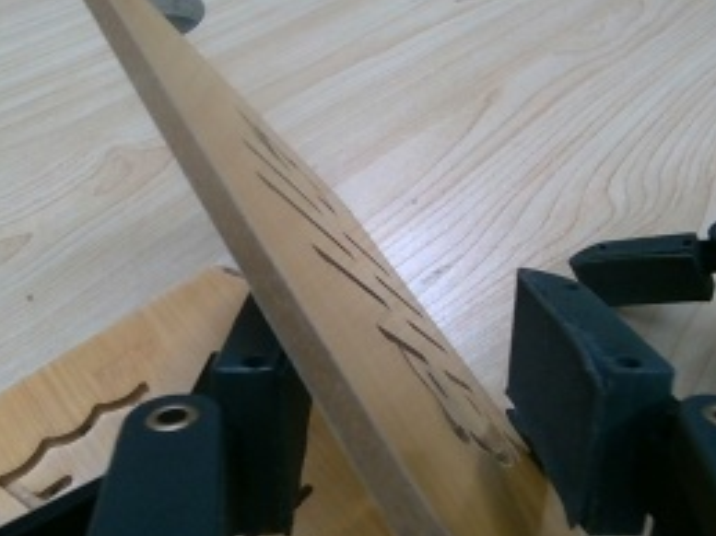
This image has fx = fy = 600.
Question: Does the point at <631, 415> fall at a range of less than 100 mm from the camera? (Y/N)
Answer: Y

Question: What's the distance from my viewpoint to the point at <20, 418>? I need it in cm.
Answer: 17.3 cm

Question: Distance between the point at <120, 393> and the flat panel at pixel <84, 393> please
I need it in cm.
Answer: 1.1 cm

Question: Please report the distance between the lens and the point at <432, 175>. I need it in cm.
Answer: 24.8 cm

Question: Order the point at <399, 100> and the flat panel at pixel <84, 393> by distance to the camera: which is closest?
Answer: the flat panel at pixel <84, 393>

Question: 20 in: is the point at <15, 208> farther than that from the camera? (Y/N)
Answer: N

